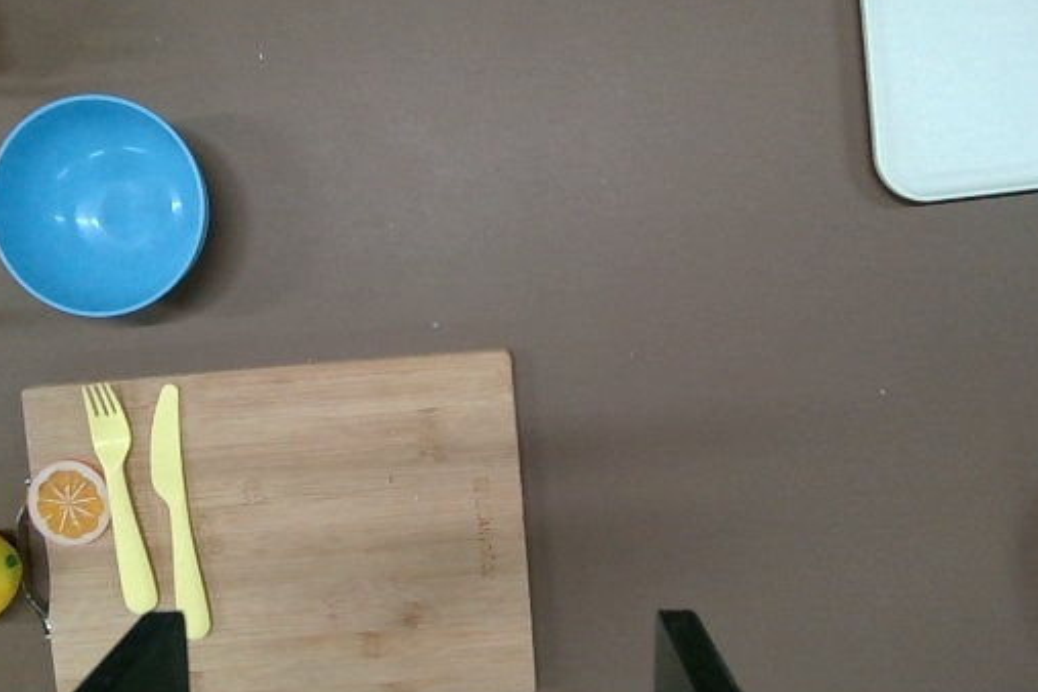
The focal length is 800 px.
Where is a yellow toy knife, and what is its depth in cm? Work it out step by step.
Location: (168, 463)
Edges: (159, 393), (193, 636)
Apparent span = √((193 − 159)² + (636 − 393)²) = 245 px
True span ≈ 16.7 cm
Distance = focal length × true span / apparent span = 800 × 16.7 / 245 = 54.5 cm
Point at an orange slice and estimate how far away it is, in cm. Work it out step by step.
Location: (68, 492)
Edges: (68, 461), (68, 543)
Apparent span = 543 − 461 = 82 px
True span ≈ 5.6 cm
Distance = focal length × true span / apparent span = 800 × 5.6 / 82 = 54.6 cm
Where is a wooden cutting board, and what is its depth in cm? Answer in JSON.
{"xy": [355, 488], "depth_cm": 53.1}
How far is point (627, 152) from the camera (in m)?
0.531
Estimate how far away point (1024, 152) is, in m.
0.527
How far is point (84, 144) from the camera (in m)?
0.504
